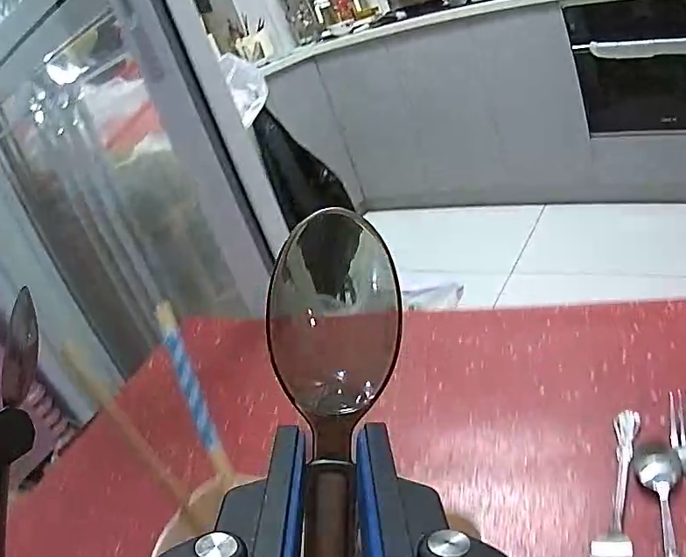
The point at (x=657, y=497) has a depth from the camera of 0.295 metres.
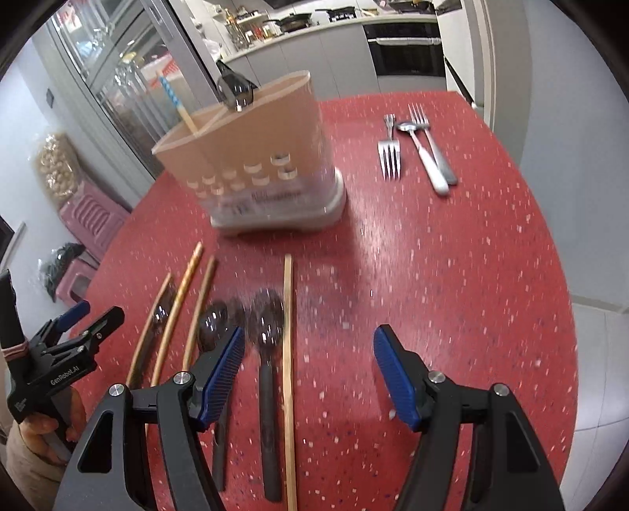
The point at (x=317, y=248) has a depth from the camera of 0.216 metres.
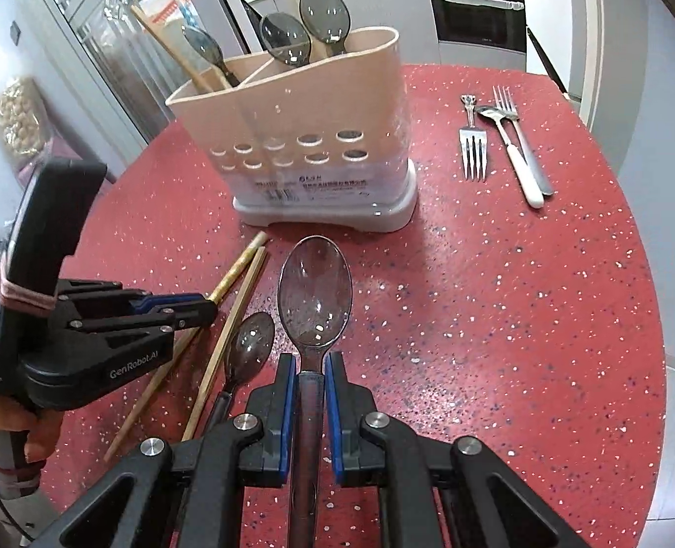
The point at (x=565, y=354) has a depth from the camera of 0.143 metres.
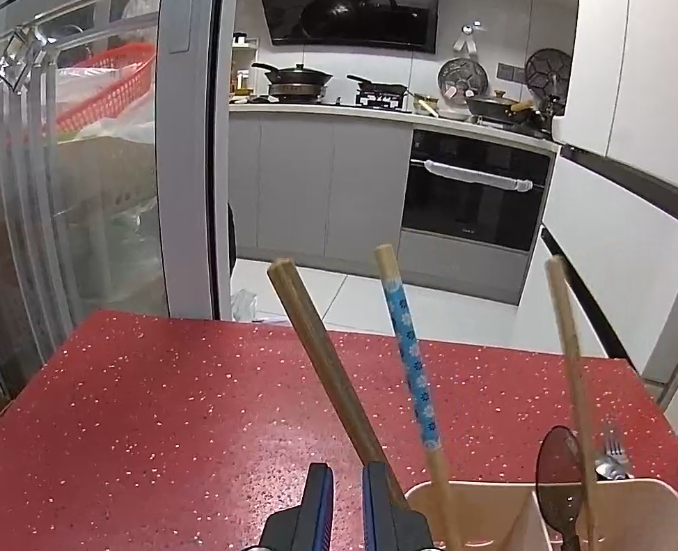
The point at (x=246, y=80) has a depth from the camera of 2.189 metres.
